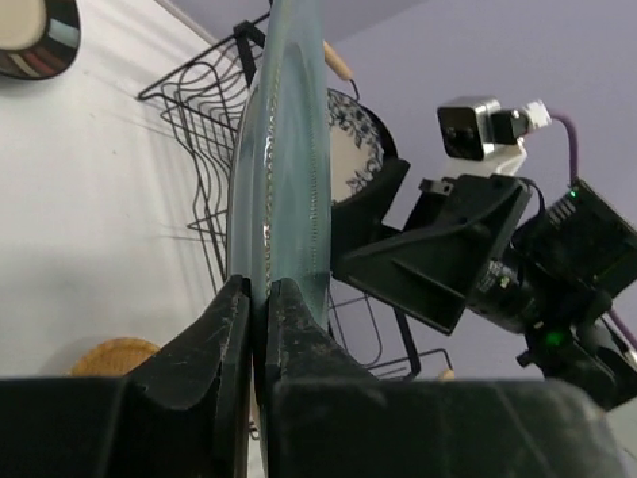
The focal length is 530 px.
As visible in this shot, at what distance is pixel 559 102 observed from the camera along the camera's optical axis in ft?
2.78

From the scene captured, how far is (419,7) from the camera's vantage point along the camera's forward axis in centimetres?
95.0

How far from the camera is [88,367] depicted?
0.38m

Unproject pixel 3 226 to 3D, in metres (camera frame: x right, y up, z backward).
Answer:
(-0.230, 0.009, -0.370)

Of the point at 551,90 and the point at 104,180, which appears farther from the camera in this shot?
the point at 551,90

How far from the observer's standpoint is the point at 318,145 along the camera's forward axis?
0.20 meters

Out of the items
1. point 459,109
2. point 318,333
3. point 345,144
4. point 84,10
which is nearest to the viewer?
point 318,333

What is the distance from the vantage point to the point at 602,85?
0.83m

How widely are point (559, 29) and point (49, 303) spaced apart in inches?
33.38

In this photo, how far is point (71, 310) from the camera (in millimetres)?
405

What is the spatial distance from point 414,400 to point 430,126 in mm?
925

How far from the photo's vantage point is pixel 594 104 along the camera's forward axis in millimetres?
827

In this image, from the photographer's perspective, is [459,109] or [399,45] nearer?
[459,109]

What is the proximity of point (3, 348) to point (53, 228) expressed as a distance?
11.1 centimetres

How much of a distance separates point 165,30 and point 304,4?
625mm

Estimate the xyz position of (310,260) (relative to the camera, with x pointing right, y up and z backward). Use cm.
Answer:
(-0.3, -0.8, -20.0)

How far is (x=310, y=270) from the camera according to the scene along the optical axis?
20.1cm

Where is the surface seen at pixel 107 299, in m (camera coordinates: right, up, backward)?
(-0.182, -0.052, -0.446)

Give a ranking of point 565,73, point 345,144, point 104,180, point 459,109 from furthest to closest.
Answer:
point 565,73 > point 345,144 > point 104,180 > point 459,109

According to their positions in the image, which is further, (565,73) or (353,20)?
(353,20)

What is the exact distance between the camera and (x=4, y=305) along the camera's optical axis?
13.85 inches

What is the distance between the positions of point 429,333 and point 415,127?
0.35 meters

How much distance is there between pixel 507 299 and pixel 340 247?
12.3 cm
